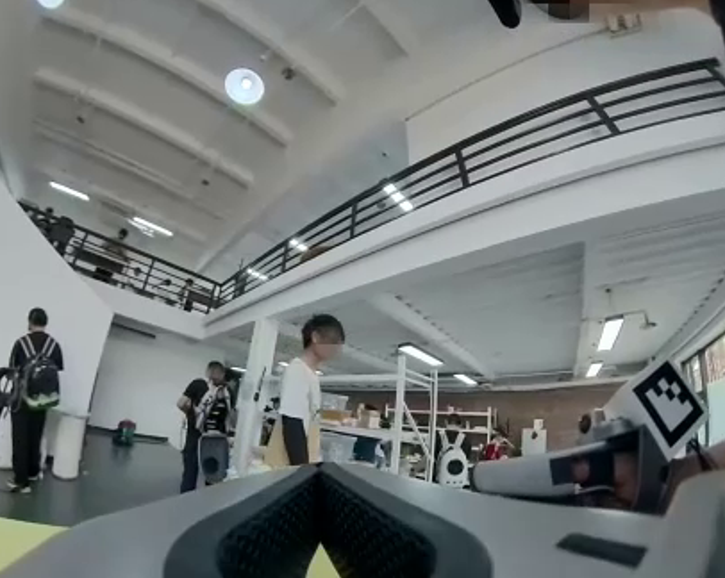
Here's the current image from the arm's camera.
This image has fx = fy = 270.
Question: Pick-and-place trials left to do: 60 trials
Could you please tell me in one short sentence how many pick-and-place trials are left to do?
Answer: There are 60 trials left to do.

Question: The spot at pixel x=172, y=200 is it farther from camera than the white shirt at x=304, y=400?
Answer: yes

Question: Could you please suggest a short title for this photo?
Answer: Workshop beneath a railed balcony

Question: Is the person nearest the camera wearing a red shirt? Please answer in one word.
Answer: No

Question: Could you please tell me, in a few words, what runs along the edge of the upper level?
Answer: A black metal railing

Question: Tell me the distance between the camera and the spot at pixel x=449, y=409.
Answer: 6.39 metres

